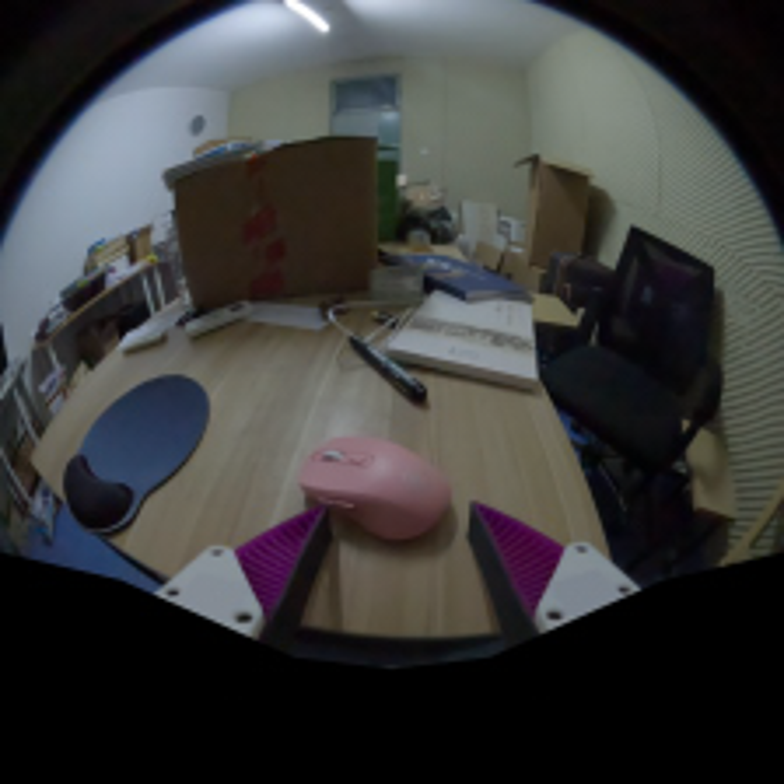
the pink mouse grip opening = 5.5 cm.
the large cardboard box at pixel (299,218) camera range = 46.8 cm.
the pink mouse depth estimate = 17.7 cm.
